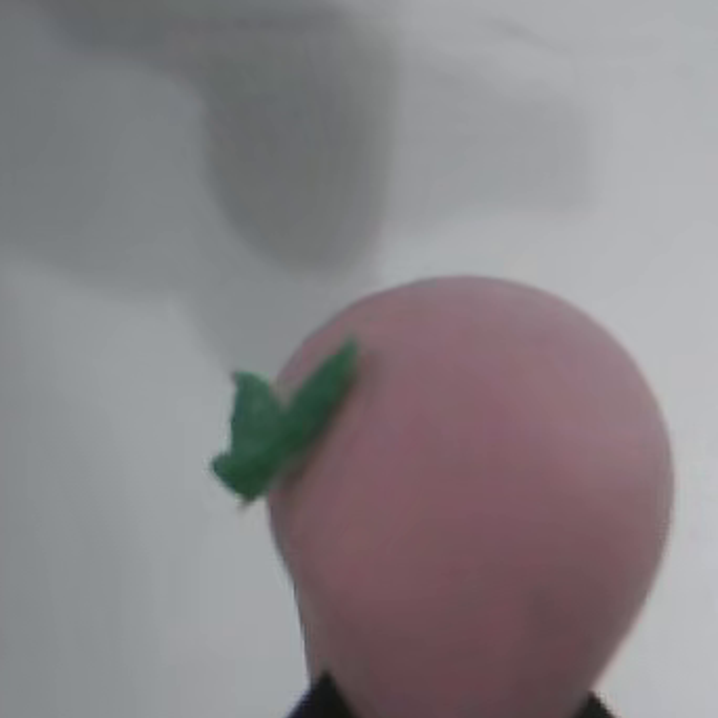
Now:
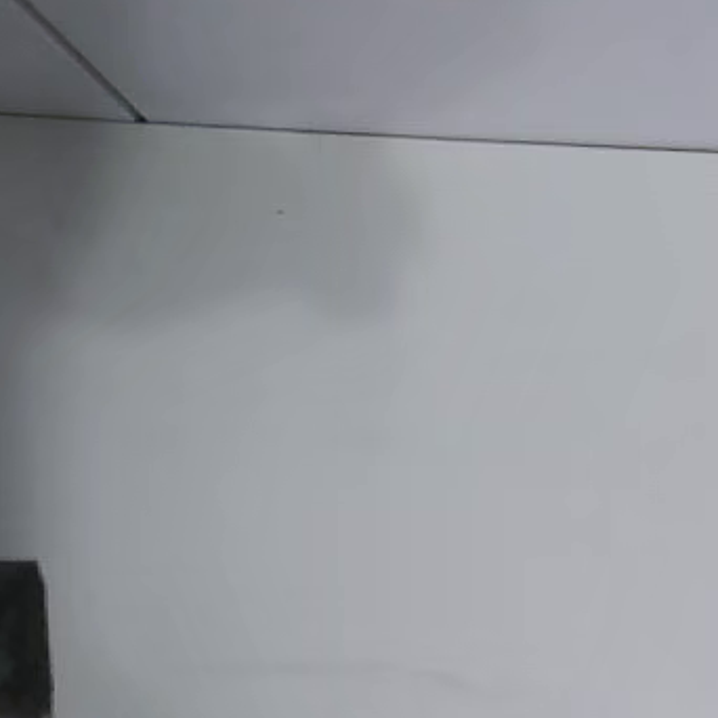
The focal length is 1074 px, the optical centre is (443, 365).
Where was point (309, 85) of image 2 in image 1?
out of view
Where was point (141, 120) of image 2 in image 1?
out of view
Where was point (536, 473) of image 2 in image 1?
out of view
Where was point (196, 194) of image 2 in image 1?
out of view
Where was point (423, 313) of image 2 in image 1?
out of view
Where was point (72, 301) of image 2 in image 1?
out of view
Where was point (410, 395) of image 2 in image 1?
out of view
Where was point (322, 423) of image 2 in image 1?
out of view
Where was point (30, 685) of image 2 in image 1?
on the gripper
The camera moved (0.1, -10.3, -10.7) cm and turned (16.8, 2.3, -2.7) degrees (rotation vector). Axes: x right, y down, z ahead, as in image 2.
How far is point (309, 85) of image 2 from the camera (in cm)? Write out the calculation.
In image 1: out of view, so can't triangulate
Depth by eye: about 30.5 cm
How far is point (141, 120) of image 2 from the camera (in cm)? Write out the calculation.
In image 1: out of view, so can't triangulate
Depth by eye: about 35.8 cm
